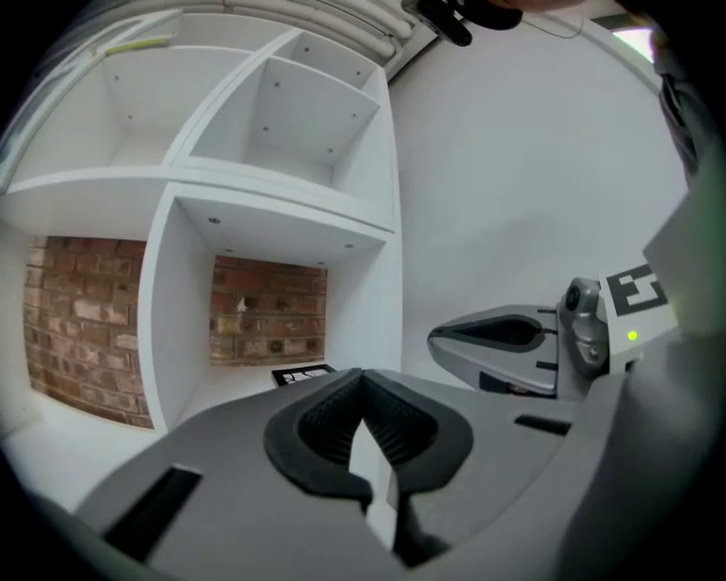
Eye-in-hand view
### If I'm looking through this camera, how far away is the surface at 473,269, in inches? No need to be exact.
17 inches.

### I need to know which of the surface at 279,321 and the surface at 309,183 is farther from the camera.
The surface at 279,321.

### Looking at this photo, what's the depth of the surface at 302,156, in inches? No need to be exact.
16 inches.

### Tell me the distance from the viewpoint to the surface at 303,195. [inches] No need to be exact.
7 inches.

